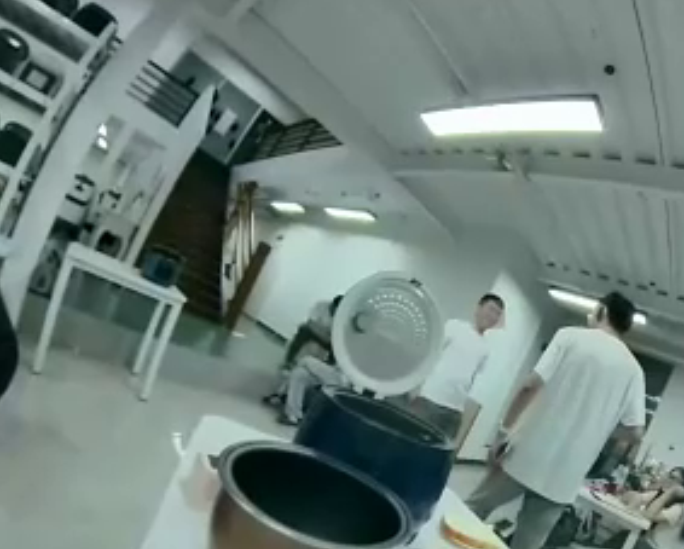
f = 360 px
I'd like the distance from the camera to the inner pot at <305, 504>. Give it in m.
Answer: About 0.45 metres.
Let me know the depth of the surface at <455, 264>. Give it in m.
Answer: Approximately 4.25 metres.
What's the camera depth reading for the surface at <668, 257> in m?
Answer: Roughly 2.40 metres from the viewpoint.
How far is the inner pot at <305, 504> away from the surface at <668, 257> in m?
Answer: Estimated: 3.48 metres.
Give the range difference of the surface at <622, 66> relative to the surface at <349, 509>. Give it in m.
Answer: By about 1.05 metres.
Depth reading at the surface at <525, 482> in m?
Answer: Depth: 1.19 metres.
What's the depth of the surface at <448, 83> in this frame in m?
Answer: 2.54 metres or so.
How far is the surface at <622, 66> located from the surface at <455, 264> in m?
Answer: Looks like 2.95 metres.
